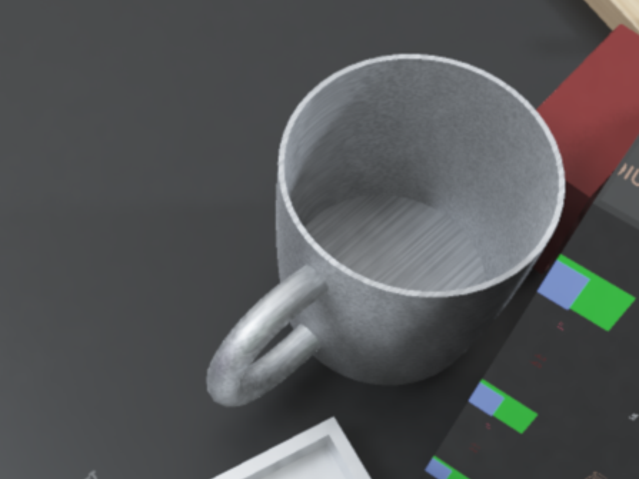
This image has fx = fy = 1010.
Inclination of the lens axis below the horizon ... 61°
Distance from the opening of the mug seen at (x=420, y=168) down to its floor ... 7.1 cm
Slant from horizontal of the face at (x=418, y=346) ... 87°
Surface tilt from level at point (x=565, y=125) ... 0°
